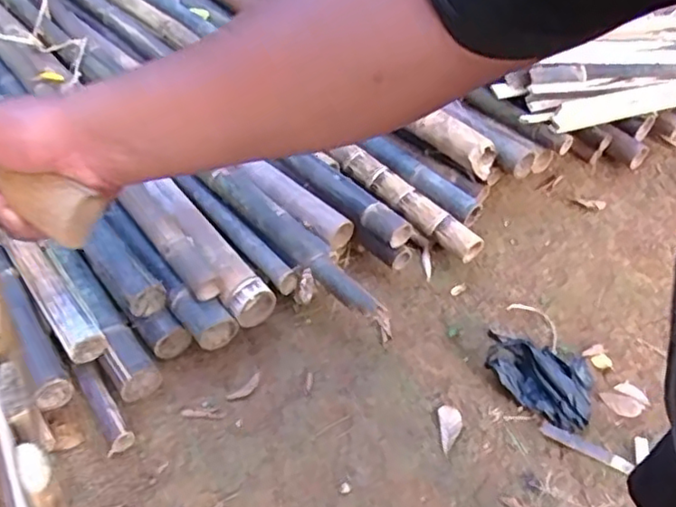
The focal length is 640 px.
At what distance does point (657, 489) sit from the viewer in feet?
2.240

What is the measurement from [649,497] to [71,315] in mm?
1110

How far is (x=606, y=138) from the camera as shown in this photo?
1804mm

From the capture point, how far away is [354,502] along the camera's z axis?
1192 millimetres

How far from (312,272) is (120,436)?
20.10 inches

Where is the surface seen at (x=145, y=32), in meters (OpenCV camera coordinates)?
(-0.619, -0.712, 2.065)

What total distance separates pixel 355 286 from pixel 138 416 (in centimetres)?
53.0

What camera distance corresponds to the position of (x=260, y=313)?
4.679ft

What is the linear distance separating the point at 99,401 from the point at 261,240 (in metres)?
0.484

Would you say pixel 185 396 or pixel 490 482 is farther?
pixel 185 396

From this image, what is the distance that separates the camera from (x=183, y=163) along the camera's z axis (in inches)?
15.72

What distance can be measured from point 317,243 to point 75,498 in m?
0.723

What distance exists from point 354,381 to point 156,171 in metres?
1.018

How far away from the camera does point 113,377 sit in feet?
4.412

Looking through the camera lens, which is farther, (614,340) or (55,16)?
(55,16)

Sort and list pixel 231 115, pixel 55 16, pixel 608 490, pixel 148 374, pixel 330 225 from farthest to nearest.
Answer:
1. pixel 55 16
2. pixel 330 225
3. pixel 148 374
4. pixel 608 490
5. pixel 231 115

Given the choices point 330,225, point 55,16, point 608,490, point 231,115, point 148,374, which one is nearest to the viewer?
point 231,115

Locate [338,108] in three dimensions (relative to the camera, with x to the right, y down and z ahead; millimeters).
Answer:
(0, -83, 366)

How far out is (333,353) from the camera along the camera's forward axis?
1426 mm

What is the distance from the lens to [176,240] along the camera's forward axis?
142.5cm

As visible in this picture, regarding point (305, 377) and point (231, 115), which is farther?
point (305, 377)

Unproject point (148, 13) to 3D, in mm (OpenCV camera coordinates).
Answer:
(-610, -776, 2074)

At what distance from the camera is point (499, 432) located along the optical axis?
4.244ft
